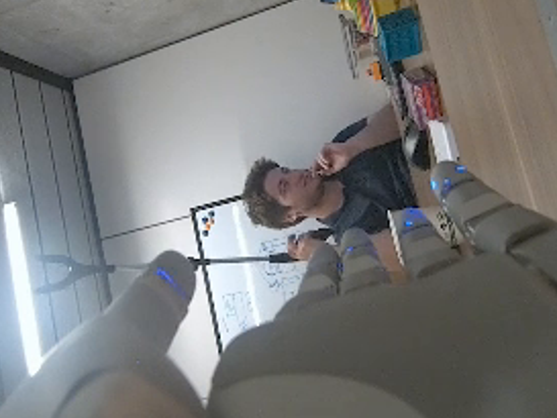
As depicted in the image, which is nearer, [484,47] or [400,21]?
[484,47]

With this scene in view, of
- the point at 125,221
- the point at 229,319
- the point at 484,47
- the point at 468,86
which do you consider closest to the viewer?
the point at 484,47

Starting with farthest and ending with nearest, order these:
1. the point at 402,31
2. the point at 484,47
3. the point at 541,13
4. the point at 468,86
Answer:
1. the point at 402,31
2. the point at 468,86
3. the point at 484,47
4. the point at 541,13

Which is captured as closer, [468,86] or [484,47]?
[484,47]

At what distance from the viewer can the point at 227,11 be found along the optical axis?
89.09 inches

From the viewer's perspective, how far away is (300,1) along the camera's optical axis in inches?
90.46

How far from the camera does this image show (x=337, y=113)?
2230mm

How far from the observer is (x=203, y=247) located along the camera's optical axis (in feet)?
6.952

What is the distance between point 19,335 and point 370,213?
134.4 cm

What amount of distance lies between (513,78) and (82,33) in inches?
85.39

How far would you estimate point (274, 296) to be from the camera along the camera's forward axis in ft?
6.741

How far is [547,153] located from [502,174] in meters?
0.096

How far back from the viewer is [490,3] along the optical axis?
1.067ft

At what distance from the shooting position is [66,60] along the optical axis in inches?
88.50

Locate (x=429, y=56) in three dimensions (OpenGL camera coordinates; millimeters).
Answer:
(242, 231, -742)

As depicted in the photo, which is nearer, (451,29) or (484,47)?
(484,47)

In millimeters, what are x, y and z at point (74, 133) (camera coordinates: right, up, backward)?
(-1143, 389, -2406)

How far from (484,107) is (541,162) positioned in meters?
0.098

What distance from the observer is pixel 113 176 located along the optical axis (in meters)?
2.393

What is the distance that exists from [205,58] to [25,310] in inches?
55.95

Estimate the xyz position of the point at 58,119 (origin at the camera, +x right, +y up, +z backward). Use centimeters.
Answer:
(-117.7, 44.1, -228.3)

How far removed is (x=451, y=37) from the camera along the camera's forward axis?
0.436m

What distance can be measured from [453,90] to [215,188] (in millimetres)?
1885
